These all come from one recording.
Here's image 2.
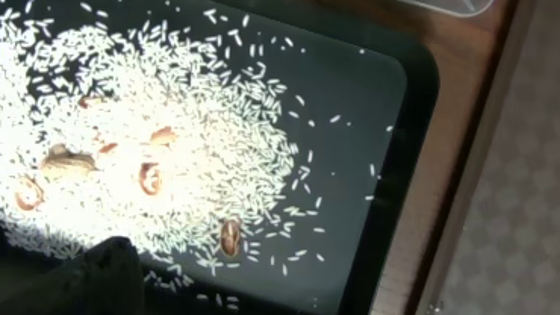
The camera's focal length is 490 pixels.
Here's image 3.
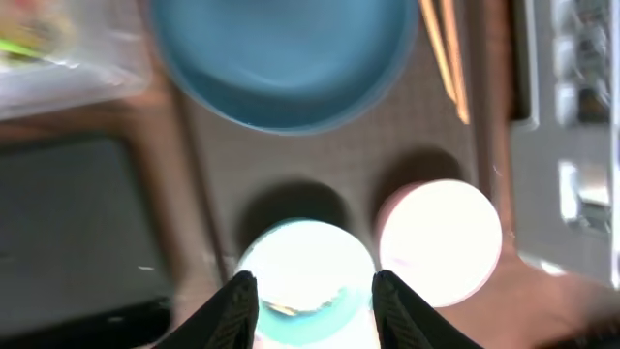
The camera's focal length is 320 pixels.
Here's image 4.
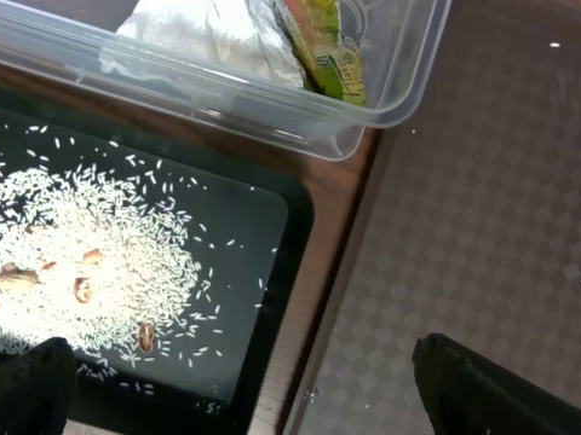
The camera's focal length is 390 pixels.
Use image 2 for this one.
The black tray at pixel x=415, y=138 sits 0.183 m from the gripper's fingertips.
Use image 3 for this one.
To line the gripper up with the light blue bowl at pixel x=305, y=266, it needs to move 0.006 m to the left.
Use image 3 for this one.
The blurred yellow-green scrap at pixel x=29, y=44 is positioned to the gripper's left.
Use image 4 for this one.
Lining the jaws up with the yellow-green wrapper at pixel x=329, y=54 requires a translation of 0.051 m to the right and 0.057 m up.
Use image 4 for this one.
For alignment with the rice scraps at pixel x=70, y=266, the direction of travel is left.
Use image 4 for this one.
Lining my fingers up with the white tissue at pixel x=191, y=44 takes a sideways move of 0.035 m to the left.
